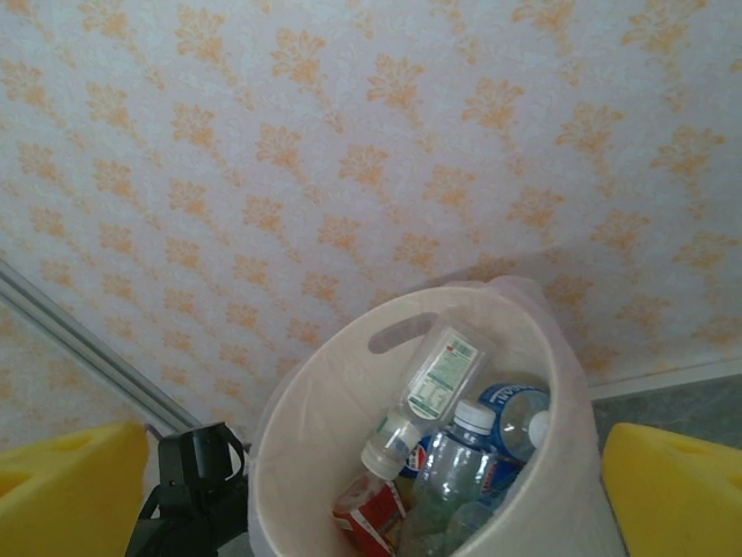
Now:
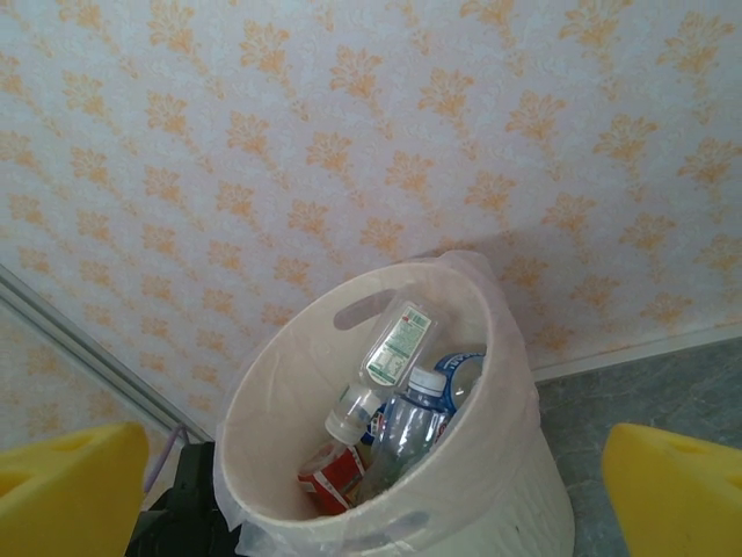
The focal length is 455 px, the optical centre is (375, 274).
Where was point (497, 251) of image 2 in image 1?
[540, 269]
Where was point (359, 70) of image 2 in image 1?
[400, 79]
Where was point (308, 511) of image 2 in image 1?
[344, 549]
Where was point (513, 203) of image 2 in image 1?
[559, 220]
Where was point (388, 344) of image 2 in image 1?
[431, 374]
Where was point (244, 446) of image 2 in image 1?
[277, 483]
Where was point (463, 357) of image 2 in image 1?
[512, 391]
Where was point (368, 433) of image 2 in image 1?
[407, 466]
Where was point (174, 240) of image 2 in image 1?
[198, 254]
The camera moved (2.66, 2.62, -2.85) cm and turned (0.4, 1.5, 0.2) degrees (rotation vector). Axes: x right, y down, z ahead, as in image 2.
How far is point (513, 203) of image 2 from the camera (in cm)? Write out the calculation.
Match in image 1: (559, 220)
Lens distortion: small
Corrected for the turn = (559, 220) rotated by (-0.4, -1.5, -0.2) degrees = (545, 223)
Parallax in x = 545 - 513 = 32 px
Pixels from centre = 545 - 375 = 170 px
Depth = (focal length · move right - pixels from centre · move ahead) / parallax = (455 · 2.66 - 170 · (-2.85)) / 32 = (1210.3 - (-484.5)) / 32 = 1694.8 / 32 = 53.0 cm
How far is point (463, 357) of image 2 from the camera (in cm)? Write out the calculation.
Match in image 1: (512, 391)
Lens distortion: small
Corrected for the turn = (512, 391) rotated by (-0.4, -1.5, -0.2) degrees = (500, 393)
Parallax in x = 500 - 463 = 37 px
Pixels from centre = 500 - 375 = 125 px
Depth = (focal length · move right - pixels from centre · move ahead) / parallax = (455 · 2.66 - 125 · (-2.85)) / 37 = (1210.3 - (-356.25)) / 37 = 1566.55 / 37 = 42.3 cm
